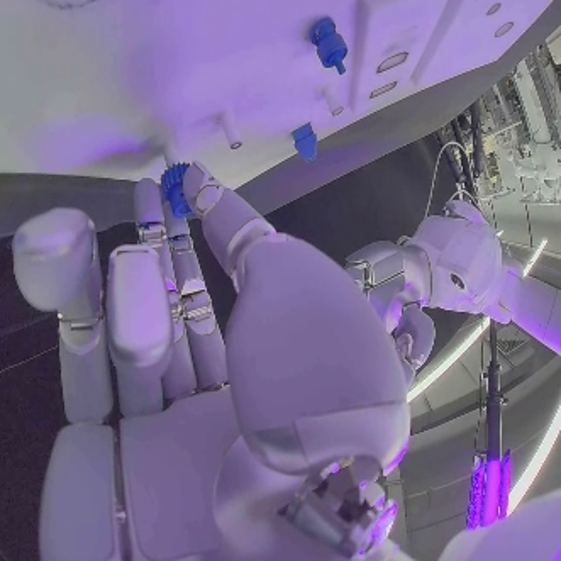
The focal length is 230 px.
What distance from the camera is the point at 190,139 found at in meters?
0.127

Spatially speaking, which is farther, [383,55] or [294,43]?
[383,55]

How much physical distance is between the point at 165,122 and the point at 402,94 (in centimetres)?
22.8

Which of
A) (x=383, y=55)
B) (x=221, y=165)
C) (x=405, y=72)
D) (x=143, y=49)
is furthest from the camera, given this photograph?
(x=221, y=165)

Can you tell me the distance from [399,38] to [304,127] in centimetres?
10.5

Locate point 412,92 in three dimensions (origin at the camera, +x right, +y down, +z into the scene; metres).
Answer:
(0.154, -0.158, 0.199)

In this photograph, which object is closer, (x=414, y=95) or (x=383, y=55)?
(x=383, y=55)

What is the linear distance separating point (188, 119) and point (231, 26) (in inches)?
2.16

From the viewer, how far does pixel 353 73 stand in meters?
0.129

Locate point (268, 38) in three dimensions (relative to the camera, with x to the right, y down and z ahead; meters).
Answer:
(-0.001, -0.084, 0.078)

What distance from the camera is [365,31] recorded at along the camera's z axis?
86 mm

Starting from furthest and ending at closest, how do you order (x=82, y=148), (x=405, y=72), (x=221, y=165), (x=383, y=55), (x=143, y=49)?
(x=221, y=165)
(x=405, y=72)
(x=383, y=55)
(x=82, y=148)
(x=143, y=49)

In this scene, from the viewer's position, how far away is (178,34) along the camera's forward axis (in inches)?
2.20

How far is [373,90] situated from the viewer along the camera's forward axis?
151mm

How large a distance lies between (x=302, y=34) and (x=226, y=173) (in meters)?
0.153

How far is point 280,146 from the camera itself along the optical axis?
0.216 m

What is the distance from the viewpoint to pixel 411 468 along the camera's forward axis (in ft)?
7.787

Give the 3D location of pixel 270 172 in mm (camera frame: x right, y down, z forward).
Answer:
(-11, -114, 289)

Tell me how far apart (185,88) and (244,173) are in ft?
0.545

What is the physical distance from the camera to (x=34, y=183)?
0.074m

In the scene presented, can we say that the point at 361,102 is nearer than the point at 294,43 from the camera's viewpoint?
No

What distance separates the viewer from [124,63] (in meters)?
0.053

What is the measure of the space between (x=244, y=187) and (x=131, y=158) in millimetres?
204
